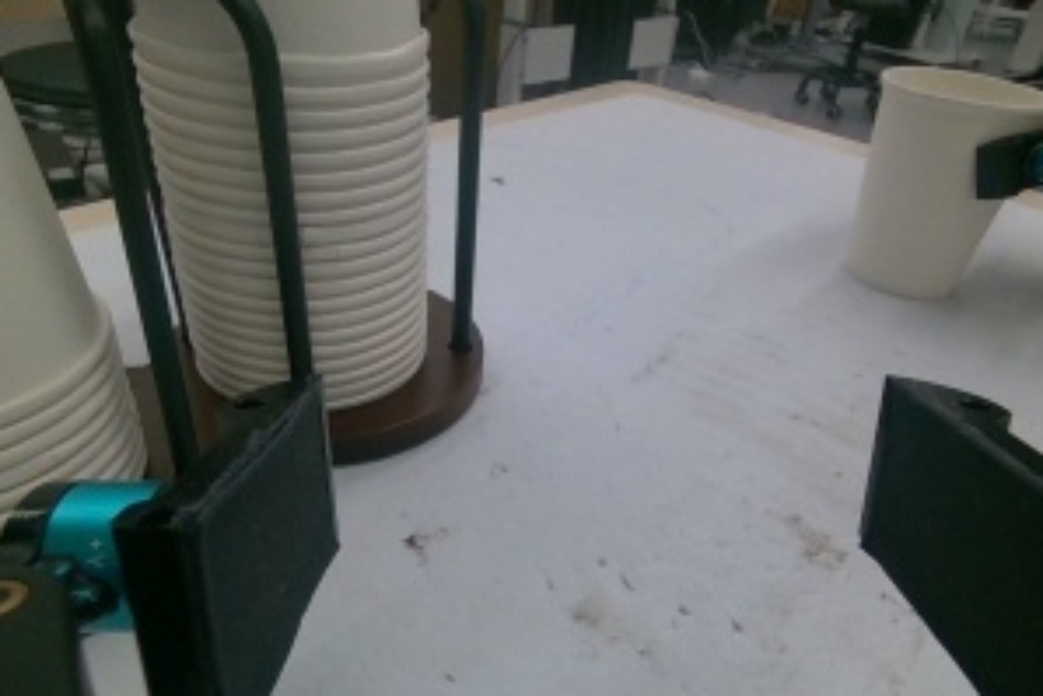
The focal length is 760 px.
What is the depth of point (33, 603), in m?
0.063
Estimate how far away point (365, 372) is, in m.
0.233
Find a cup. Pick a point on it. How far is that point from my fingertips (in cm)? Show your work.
Where the fingertips would meet: at (597, 465), depth ≈ 11.4 cm
Cup: at (946, 183), depth ≈ 32.8 cm
Ahead = object depth − fingertip depth = 32.8 − 11.4 = 21.4 cm
Right of the fingertips ≈ 17.0 cm
Down from the fingertips ≈ -10.8 cm
Total distance = √(ahead² + right² + down²) = √(21.4² + 17.0² + (-10.8)²) = 29.4 cm
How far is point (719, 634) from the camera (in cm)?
19.5
